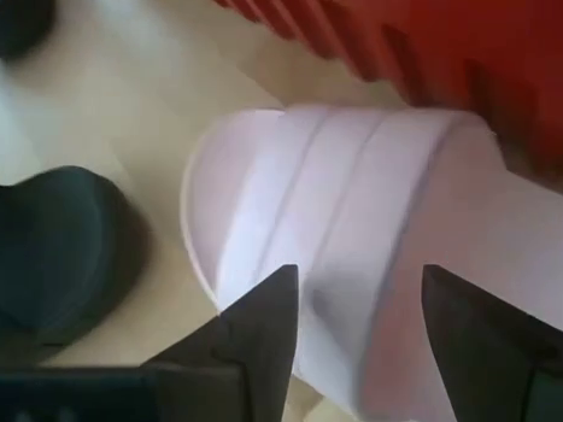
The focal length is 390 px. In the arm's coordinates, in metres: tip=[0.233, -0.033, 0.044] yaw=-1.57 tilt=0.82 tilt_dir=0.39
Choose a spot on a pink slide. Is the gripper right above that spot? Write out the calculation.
Pink slide: at (361, 193)
Going straight down, the gripper lands at: (370, 283)
Offset right in the picture ≈ 0.000 m
Offset up in the picture ≈ 0.025 m
Picture right, in the arm's axes = (cos(yaw), sin(yaw)) = (cos(-1.57), sin(-1.57)) = (0.001, -1.000)
Picture up, in the arm's axes = (-sin(yaw), cos(yaw)) = (1.000, 0.001)
Move = offset right × picture right + offset up × picture up = 0.000 × (0.001, -1.000) + 0.025 × (1.000, 0.001) = (0.025, 0.000) m
New position = tip + move = (0.233, -0.033) + (0.025, 0.000) = (0.258, -0.033) m
Distance to move = √(0.025² + 0.000²) = 0.025 m
Lined up (within 0.02 m)? 0.025 ≥ 0.02, so no
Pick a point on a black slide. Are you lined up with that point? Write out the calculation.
Black slide: at (47, 236)
Going straight down, the gripper lands at: (370, 283)
Offset right in the picture ≈ -0.178 m
Offset up in the picture ≈ 0.041 m
Picture right, in the arm's axes = (cos(yaw), sin(yaw)) = (cos(-1.57), sin(-1.57)) = (0.001, -1.000)
Picture up, in the arm's axes = (-sin(yaw), cos(yaw)) = (1.000, 0.001)
Move = offset right × picture right + offset up × picture up = -0.178 × (0.001, -1.000) + 0.041 × (1.000, 0.001) = (0.041, 0.178) m
New position = tip + move = (0.233, -0.033) + (0.041, 0.178) = (0.274, 0.145) m
Distance to move = √(0.041² + 0.178²) = 0.183 m
Lined up (within 0.02 m)? 0.183 ≥ 0.02, so no
